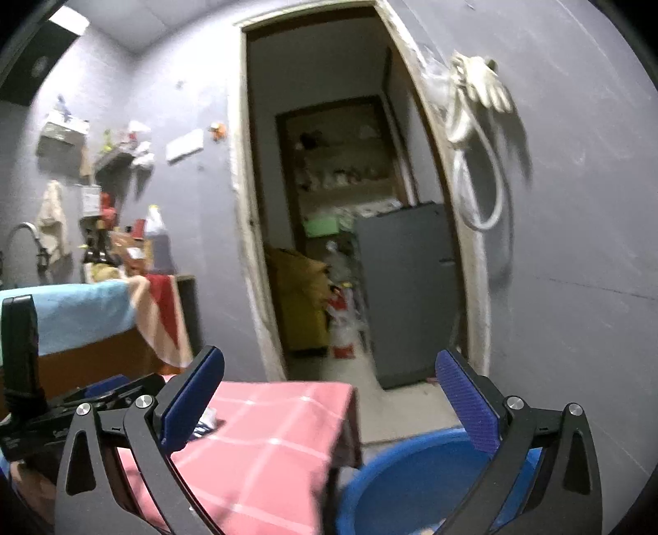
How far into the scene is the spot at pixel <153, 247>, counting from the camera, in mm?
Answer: Close to 645 millimetres.
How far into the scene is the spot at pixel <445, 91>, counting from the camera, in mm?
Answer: Close to 558 millimetres.
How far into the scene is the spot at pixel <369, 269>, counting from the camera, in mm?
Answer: Close to 1097 millimetres.
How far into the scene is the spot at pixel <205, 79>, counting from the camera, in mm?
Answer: Close to 753 millimetres.
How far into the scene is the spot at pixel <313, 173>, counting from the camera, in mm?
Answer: Close to 2002 millimetres.
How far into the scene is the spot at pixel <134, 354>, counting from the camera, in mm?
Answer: Close to 478 millimetres.
